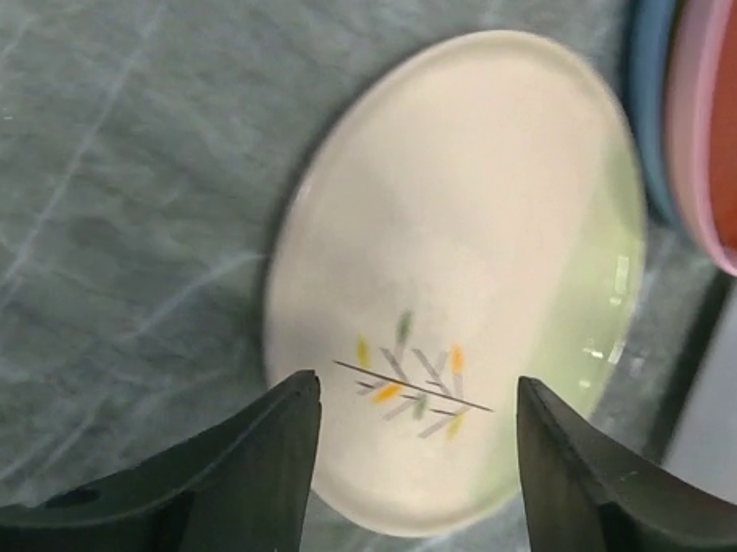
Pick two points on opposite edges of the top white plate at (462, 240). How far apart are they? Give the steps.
Real size ≈ 20.7 cm
Edges: (356, 520), (552, 42)
Size in the image = √((552 − 356)² + (520 − 42)²) = 517 px
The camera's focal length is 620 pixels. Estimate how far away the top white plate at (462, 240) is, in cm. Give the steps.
Depth = focal length × real size / size in the image = 620 × 20.7 / 517 = 24.8 cm
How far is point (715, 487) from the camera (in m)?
0.352
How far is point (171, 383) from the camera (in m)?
0.192
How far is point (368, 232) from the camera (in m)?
0.216
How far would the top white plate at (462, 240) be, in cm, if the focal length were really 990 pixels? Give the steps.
Depth = focal length × real size / size in the image = 990 × 20.7 / 517 = 39.6 cm
